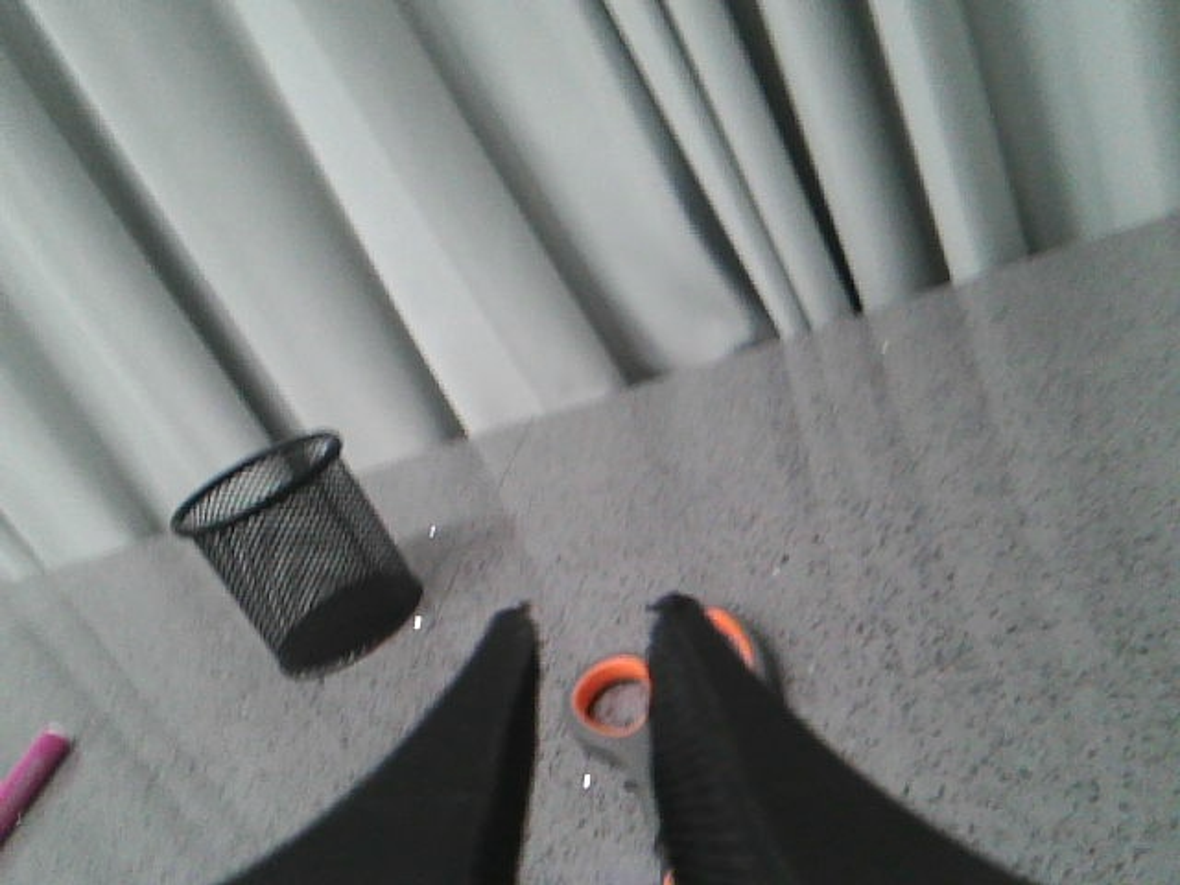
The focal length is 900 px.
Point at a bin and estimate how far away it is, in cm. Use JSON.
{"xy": [295, 552], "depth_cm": 44.2}
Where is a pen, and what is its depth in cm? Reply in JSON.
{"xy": [28, 773], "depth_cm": 46.1}
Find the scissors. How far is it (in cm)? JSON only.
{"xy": [611, 747], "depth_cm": 30.8}
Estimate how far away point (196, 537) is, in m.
0.42
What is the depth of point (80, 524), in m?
0.77
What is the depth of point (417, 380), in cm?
69.5
